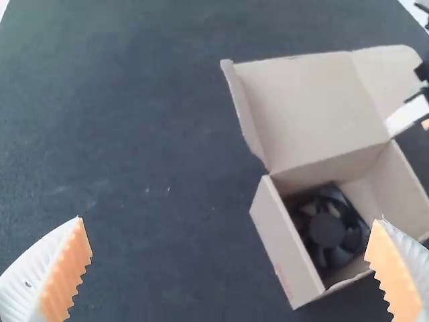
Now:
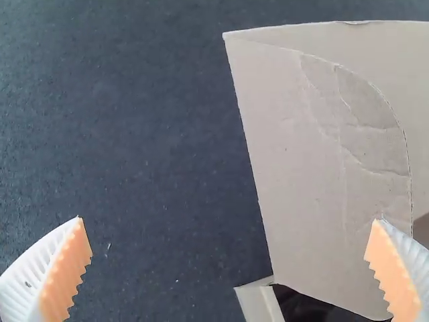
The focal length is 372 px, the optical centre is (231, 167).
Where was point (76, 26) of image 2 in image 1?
[135, 63]
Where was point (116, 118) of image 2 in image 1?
[170, 117]
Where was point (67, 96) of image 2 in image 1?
[135, 104]
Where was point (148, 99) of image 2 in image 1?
[190, 107]
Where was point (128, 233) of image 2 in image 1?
[181, 180]
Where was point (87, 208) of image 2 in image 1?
[153, 167]
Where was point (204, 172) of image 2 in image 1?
[227, 147]
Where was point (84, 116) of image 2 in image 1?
[149, 116]
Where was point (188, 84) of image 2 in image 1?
[214, 99]
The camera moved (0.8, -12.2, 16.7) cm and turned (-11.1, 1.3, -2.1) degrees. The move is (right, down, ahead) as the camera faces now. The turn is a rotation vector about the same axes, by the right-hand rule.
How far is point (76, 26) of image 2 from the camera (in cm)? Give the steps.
Same point in image 1: (135, 63)
Lens distortion: too large to triangulate
Depth: about 32.4 cm
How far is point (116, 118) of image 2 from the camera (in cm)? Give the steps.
Same point in image 1: (170, 117)
Lens distortion: too large to triangulate
Depth: about 29.7 cm
